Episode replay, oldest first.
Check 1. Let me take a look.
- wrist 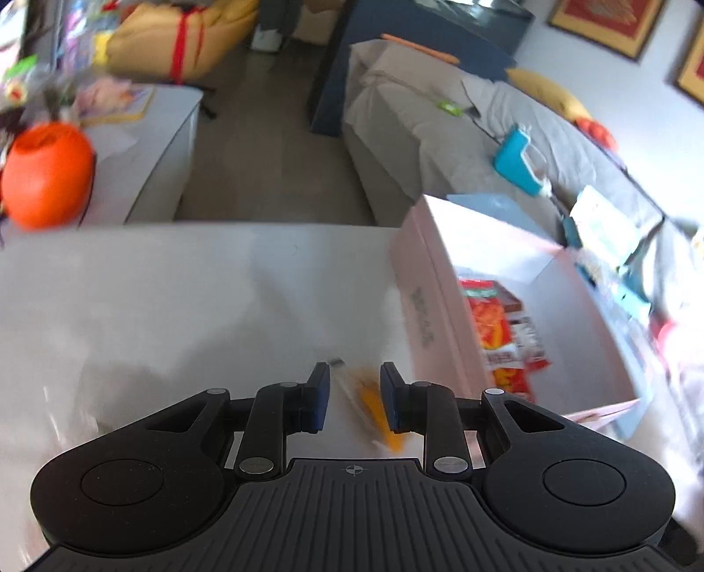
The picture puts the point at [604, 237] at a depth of 794 millimetres.
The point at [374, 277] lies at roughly 271 millimetres from the camera.
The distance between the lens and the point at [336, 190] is 1337 millimetres.
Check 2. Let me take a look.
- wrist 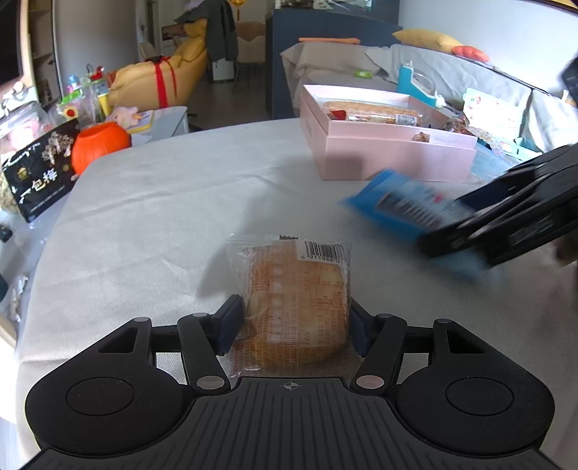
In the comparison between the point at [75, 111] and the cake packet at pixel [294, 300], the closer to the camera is the cake packet at pixel [294, 300].
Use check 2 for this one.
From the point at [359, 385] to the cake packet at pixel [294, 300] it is 68 millimetres.
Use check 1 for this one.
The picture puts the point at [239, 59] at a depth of 2409 millimetres.
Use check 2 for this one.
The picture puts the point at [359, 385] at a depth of 60 millimetres.
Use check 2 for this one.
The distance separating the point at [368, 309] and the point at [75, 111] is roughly 724 millimetres.
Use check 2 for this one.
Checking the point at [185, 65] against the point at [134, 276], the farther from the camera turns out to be the point at [185, 65].
